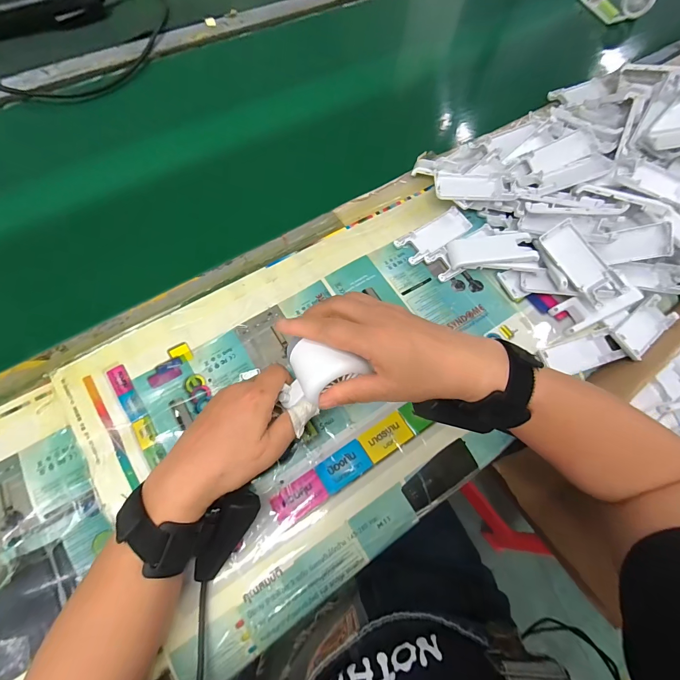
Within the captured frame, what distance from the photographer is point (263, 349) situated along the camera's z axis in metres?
0.381

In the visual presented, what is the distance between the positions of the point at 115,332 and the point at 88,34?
1.846 feet

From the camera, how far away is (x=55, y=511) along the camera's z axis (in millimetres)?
309

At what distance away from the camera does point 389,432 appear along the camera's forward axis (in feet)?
1.164

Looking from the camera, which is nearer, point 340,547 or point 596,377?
point 340,547

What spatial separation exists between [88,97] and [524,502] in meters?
0.845

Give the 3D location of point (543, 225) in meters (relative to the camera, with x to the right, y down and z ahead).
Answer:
(0.264, -0.148, 0.442)

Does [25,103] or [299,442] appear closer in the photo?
[299,442]

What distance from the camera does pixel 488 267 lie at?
41.8cm

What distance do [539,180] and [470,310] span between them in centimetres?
19.6

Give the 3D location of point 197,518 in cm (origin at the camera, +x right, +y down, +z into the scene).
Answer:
(-10.2, 12.8, 24.4)

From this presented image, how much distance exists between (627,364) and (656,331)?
7.4 cm

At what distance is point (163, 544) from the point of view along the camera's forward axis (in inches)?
9.01

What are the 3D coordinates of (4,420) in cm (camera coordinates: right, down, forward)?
(-32.7, 7.8, 33.1)

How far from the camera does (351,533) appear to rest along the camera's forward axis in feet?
1.045

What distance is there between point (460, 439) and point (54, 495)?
1.288 feet

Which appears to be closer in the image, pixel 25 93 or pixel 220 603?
pixel 220 603

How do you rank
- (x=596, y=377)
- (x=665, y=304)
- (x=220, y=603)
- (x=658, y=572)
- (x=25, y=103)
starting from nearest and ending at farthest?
(x=658, y=572)
(x=220, y=603)
(x=596, y=377)
(x=665, y=304)
(x=25, y=103)

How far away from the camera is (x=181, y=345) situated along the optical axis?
0.372 meters

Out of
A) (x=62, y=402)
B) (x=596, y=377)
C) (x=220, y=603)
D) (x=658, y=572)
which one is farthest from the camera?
(x=596, y=377)

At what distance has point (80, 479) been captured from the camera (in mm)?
320

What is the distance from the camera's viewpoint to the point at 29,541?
0.978 feet

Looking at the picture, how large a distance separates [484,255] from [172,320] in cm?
37.1
